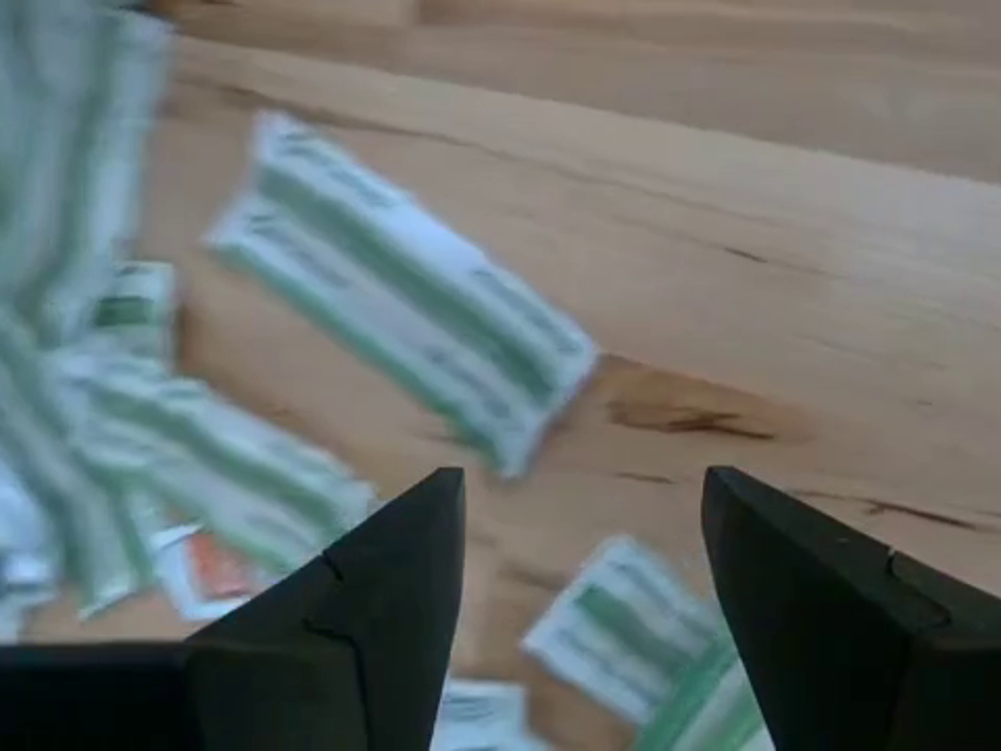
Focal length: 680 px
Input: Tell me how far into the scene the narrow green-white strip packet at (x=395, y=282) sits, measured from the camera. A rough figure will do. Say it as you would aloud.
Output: One hundred forty-three millimetres
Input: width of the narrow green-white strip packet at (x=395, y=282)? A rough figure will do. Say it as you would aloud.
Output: Thirty-four millimetres
